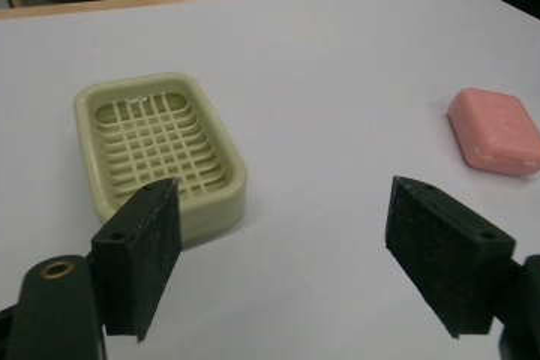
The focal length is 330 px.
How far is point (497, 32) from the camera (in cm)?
42.3
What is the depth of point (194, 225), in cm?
18.3
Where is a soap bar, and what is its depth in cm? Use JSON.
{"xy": [498, 131], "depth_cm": 24.7}
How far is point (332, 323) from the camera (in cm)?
17.2
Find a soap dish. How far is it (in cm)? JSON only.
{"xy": [158, 150], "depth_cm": 21.2}
